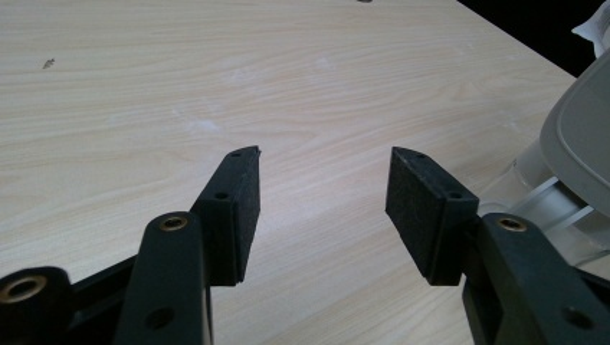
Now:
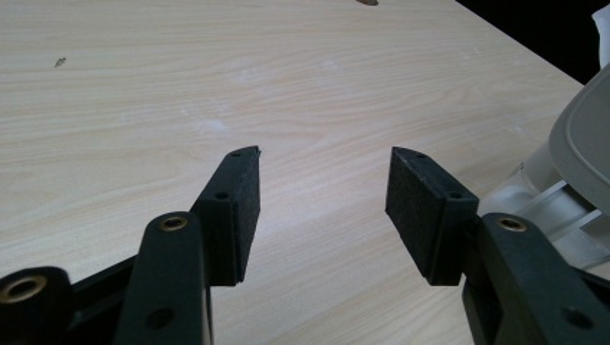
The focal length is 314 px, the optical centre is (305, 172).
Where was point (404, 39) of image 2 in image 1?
[399, 36]
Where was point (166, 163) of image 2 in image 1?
[157, 164]
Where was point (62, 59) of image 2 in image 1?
[51, 61]
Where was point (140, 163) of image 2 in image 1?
[130, 164]
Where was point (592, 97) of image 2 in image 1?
[584, 90]
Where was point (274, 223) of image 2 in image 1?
[266, 223]
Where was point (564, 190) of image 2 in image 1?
[556, 186]
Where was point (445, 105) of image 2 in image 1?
[439, 102]
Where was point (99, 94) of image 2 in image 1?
[89, 95]
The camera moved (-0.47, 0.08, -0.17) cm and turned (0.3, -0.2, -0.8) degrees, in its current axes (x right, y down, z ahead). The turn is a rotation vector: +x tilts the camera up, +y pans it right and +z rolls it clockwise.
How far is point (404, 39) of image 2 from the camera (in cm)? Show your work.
Match in image 1: (399, 36)
Lens distortion: small
Corrected for the turn = (399, 36) rotated by (-0.3, 0.2, 0.8) degrees = (402, 39)
Shift in x = 402 - 404 = -2 px, too small to triangulate
Depth ≈ 45.8 cm
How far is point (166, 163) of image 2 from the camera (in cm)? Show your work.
Match in image 1: (157, 164)
Lens distortion: small
Corrected for the turn = (157, 164) rotated by (-0.3, 0.2, 0.8) degrees = (158, 164)
Shift in x = 158 - 166 = -8 px, too small to triangulate
Depth ≈ 22.5 cm
